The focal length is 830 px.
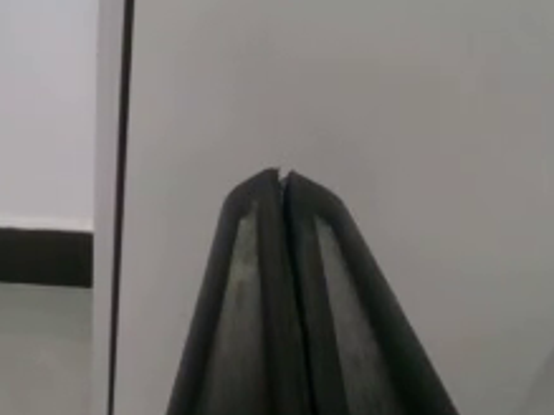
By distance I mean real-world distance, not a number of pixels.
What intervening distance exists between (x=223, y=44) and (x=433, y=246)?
14.3cm

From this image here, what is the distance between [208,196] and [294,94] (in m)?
0.06

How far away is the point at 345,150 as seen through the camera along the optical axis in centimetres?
32.5

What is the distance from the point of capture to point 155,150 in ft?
1.02

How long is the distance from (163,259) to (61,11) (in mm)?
293

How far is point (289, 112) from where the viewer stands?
1.012 ft

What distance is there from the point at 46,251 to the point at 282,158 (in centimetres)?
45.1

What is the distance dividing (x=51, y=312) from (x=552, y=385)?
421 millimetres

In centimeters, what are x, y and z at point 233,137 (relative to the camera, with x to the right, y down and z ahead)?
(-1.7, -2.6, 31.3)

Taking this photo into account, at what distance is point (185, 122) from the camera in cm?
30.5

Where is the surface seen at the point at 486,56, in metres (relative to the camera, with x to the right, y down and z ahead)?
(0.074, -0.053, 0.303)

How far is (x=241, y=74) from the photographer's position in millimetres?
294

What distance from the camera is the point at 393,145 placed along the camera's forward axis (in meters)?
0.33

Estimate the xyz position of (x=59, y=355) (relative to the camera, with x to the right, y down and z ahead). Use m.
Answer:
(-0.190, 0.128, 0.704)

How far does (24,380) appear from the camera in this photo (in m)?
0.68

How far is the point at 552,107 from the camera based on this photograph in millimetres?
324

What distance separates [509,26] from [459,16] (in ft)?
0.07

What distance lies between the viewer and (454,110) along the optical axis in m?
0.32
